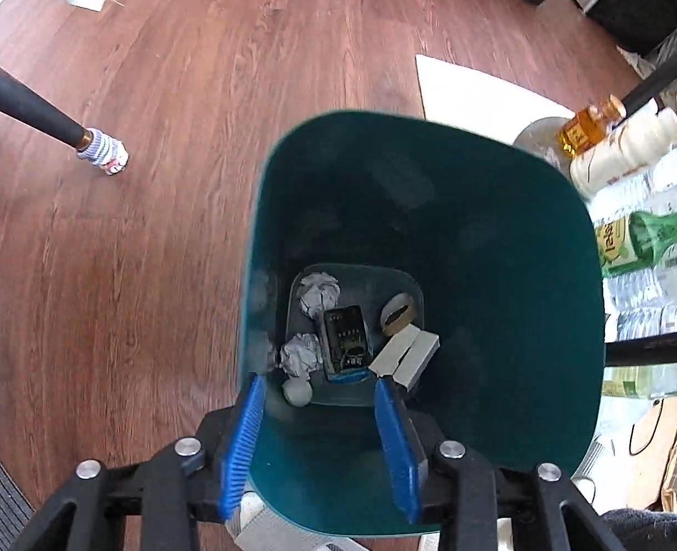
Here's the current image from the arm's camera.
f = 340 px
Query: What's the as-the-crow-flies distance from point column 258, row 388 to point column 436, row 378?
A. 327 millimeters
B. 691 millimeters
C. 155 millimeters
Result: A
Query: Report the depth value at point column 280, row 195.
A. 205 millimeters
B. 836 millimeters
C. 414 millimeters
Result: A
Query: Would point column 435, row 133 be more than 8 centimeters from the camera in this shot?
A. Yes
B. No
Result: A
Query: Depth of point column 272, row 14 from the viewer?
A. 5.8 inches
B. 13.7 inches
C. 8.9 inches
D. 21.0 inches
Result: D
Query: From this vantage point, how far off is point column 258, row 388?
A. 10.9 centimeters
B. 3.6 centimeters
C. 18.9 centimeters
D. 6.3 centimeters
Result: A
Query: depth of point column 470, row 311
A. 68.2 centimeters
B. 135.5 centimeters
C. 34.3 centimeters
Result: C
